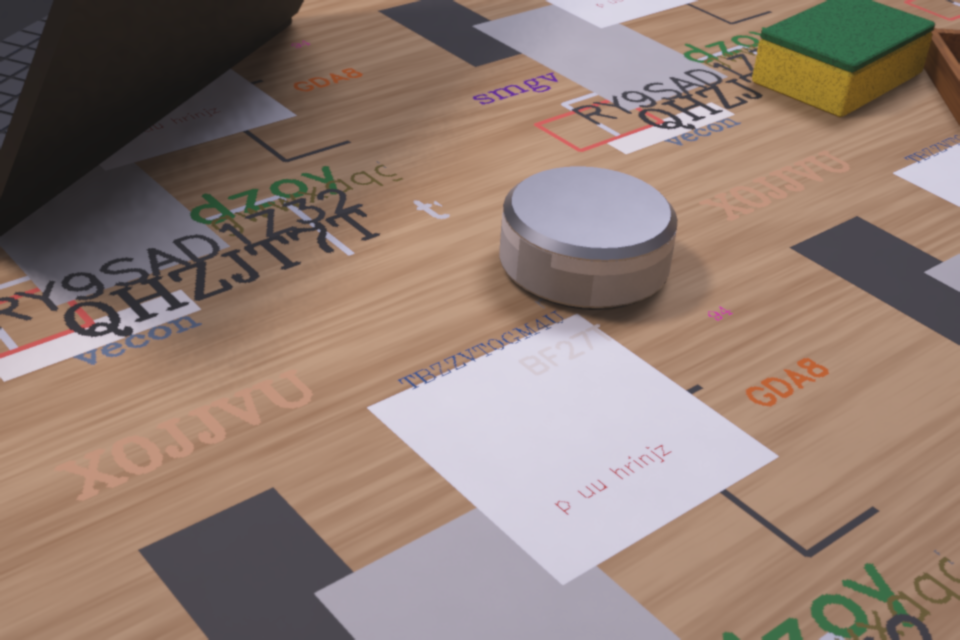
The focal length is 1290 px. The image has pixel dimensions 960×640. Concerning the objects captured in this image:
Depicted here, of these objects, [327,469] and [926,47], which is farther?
[926,47]

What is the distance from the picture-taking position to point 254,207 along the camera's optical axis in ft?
2.203

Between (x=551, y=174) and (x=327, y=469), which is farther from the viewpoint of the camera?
(x=551, y=174)

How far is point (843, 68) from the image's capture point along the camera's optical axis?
78.0 cm

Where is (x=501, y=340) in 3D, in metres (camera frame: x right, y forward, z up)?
(0.010, 0.589, -0.009)

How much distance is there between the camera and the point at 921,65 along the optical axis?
85.1cm

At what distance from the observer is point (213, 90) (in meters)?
0.780

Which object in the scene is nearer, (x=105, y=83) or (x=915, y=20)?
(x=105, y=83)

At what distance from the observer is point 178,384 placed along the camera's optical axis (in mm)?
550

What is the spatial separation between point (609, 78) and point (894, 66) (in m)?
0.181

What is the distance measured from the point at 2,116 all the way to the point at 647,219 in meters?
0.361

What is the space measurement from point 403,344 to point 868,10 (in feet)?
1.472

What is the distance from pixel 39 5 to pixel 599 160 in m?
0.387

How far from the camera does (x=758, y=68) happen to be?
2.701 feet

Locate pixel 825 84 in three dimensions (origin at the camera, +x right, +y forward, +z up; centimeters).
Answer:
(21.3, 79.4, 14.5)

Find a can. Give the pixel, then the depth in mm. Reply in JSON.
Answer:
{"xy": [587, 237], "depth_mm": 599}

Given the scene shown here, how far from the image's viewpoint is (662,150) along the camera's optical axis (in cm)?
74.9

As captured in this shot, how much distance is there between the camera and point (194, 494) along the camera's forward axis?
496 mm
